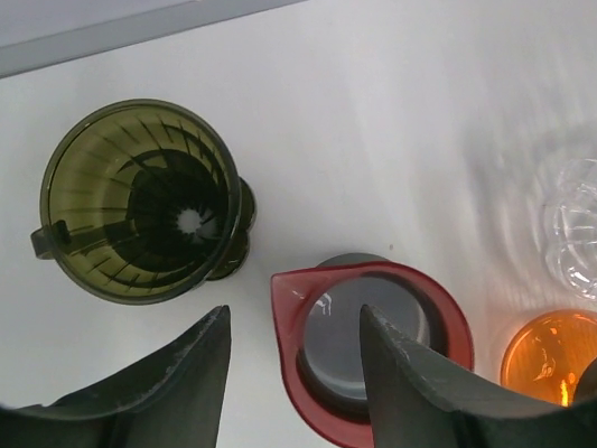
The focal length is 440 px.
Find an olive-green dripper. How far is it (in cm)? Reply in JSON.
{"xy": [147, 208], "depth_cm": 28.0}
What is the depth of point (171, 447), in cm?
7.9
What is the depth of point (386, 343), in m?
0.106
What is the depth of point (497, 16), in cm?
29.1
